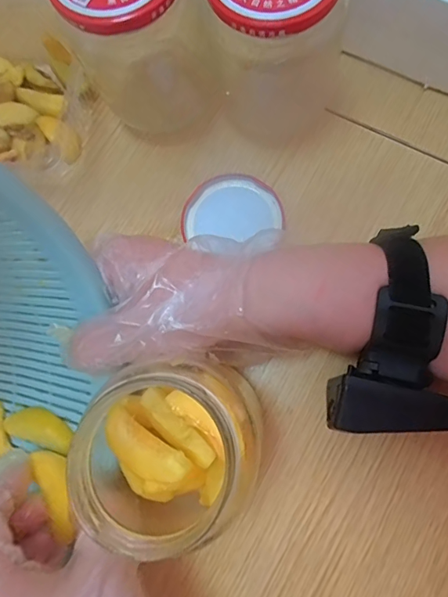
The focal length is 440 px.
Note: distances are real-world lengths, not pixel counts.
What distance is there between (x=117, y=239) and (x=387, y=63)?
24.1 cm

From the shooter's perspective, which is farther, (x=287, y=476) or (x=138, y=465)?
(x=287, y=476)

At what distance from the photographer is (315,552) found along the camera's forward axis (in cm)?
28.0

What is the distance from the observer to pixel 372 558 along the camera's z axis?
27.5 cm

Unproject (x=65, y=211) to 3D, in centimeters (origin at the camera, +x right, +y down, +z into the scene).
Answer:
(-11.6, -6.5, 32.8)

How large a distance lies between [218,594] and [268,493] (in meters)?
0.062

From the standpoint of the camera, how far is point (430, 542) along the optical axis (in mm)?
272

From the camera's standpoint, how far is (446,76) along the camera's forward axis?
0.961 ft

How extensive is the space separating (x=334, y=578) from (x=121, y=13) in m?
0.339

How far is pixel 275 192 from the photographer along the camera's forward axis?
31.4 cm

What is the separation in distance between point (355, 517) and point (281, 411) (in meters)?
0.076

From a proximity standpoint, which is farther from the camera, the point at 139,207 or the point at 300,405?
the point at 139,207

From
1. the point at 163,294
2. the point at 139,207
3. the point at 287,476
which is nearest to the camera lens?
the point at 163,294

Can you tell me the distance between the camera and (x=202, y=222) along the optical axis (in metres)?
0.313

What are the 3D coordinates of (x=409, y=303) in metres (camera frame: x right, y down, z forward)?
(0.097, 0.002, 0.224)

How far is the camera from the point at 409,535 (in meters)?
0.274

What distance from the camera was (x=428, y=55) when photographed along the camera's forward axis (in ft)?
0.933

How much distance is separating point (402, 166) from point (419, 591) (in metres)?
0.271

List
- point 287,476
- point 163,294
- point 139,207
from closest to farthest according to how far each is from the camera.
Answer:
point 163,294
point 287,476
point 139,207

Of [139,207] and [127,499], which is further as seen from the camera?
[139,207]

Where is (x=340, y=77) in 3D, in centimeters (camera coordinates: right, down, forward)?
(8.9, -17.0, 31.7)

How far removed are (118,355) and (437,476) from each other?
0.207 metres

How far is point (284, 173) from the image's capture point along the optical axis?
1.032ft
